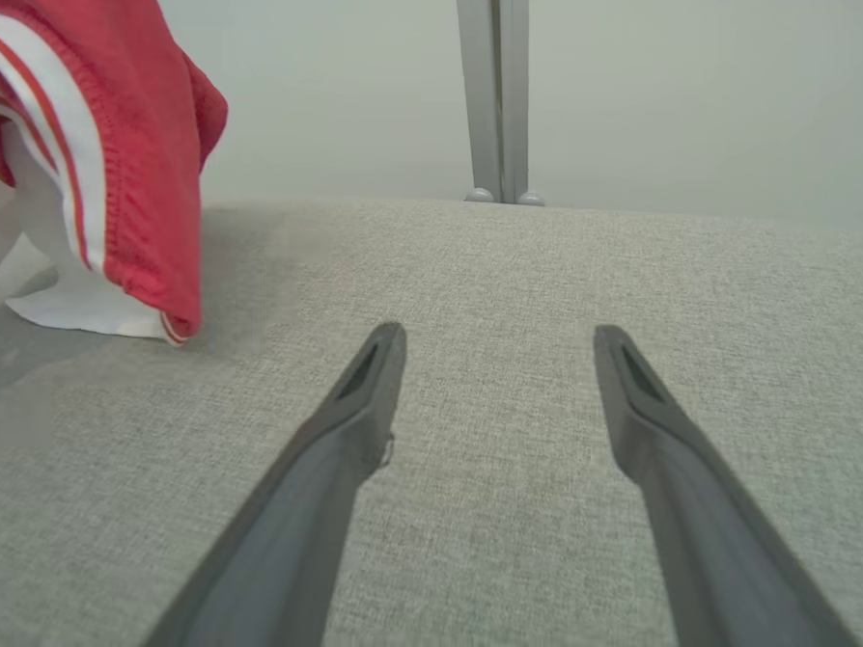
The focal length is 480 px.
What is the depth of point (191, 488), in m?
0.165
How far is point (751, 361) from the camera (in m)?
0.198
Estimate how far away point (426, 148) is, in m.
0.629
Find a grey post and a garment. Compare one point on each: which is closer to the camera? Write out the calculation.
Grey post: pixel (492, 77), depth ≈ 56.1 cm
Garment: pixel (126, 146), depth ≈ 18.2 cm
Depths: 18.2 < 56.1
Closer to the camera: garment
